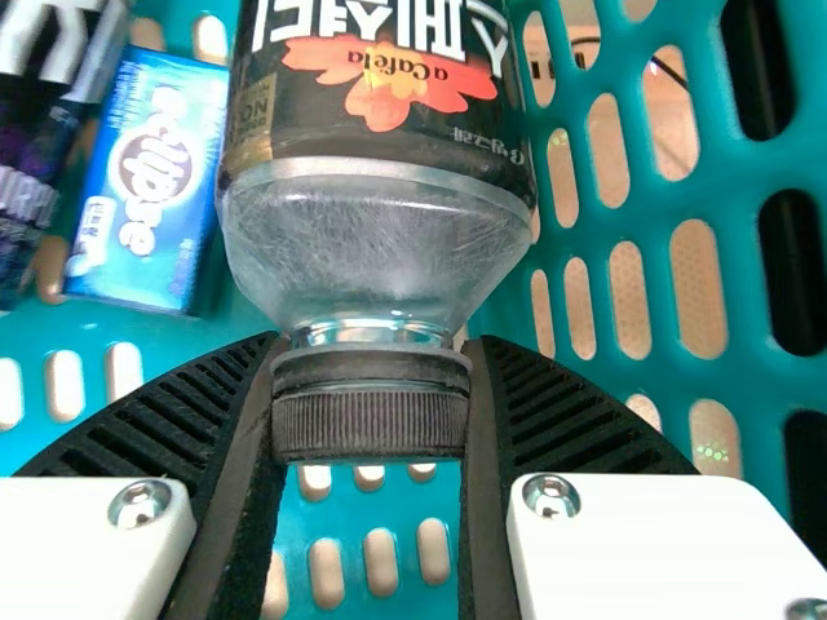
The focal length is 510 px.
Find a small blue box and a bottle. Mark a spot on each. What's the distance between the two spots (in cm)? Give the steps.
Small blue box: pixel (147, 216), depth ~ 14.2 cm
Bottle: pixel (377, 187), depth ~ 8.8 cm
Gap across the image ~ 6.9 cm
Depth gap = 14.2 - 8.8 = 5.4 cm
Distance = sqrt(gap across the image**2 + depth gap**2) = sqrt(6.9**2 + 5.4**2) = 8.8 cm
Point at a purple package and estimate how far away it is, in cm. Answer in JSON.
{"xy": [61, 45], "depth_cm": 12.4}
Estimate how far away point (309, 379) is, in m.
0.095
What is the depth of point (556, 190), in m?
0.133
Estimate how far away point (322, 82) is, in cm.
9.0
